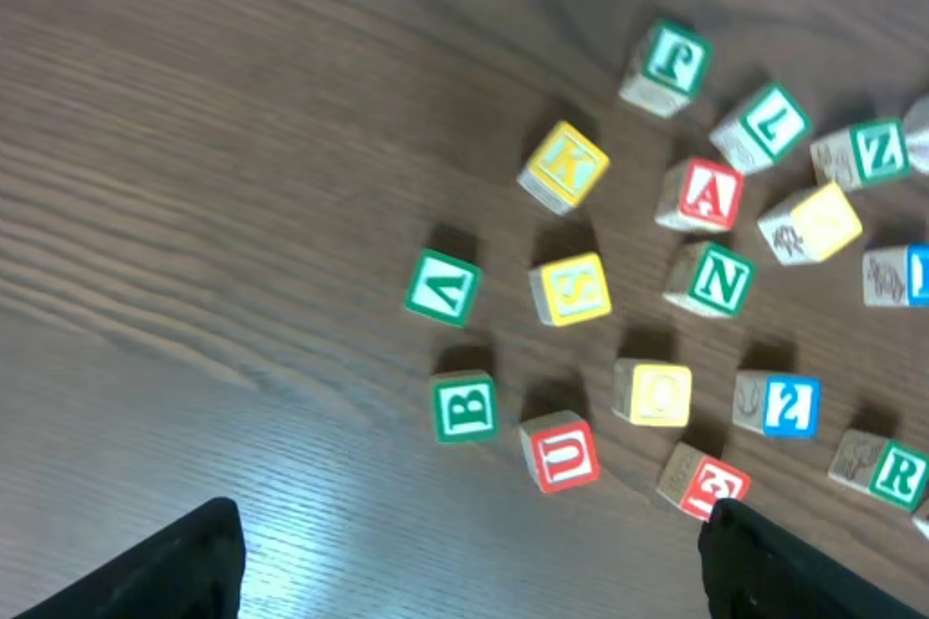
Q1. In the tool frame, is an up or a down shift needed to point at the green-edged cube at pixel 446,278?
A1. down

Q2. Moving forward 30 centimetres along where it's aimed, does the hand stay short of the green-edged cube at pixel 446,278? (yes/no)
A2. no

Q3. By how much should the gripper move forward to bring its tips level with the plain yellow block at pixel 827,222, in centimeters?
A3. 22.0 centimetres

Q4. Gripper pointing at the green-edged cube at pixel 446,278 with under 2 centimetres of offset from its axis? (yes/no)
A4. no

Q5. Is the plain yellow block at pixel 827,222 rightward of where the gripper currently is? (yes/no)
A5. yes

